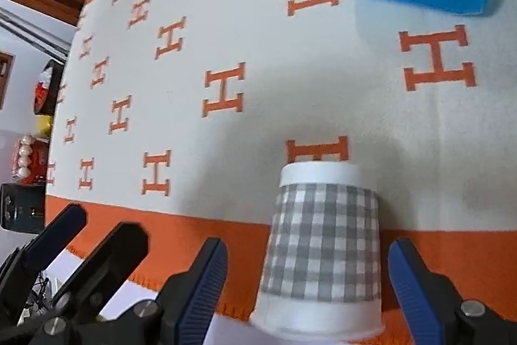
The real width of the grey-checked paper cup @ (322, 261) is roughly 58 millimeters.
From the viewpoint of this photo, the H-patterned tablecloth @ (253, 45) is 264 millimeters away.
